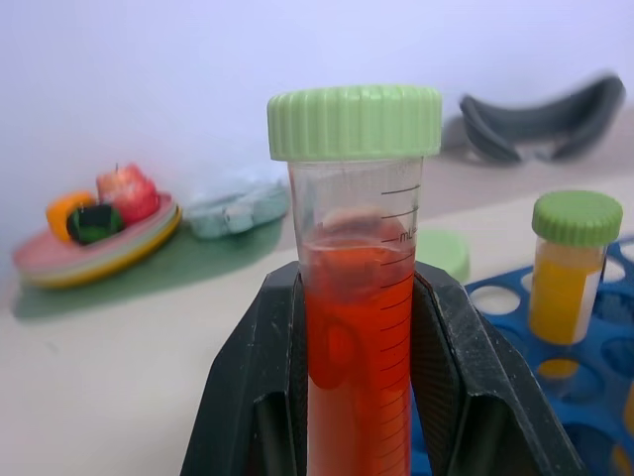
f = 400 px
1. Camera distance of the green cap at <355, 123>?
A. 4 cm B. 10 cm C. 3 cm D. 6 cm
D
2. Let's figure out how wide the green cap at <355, 123> is.
A. 1 cm B. 12 cm C. 6 cm D. 3 cm
A
3. What's the real length of the green cap at <355, 123>, longest dimension?
A. 2 cm B. 3 cm
B
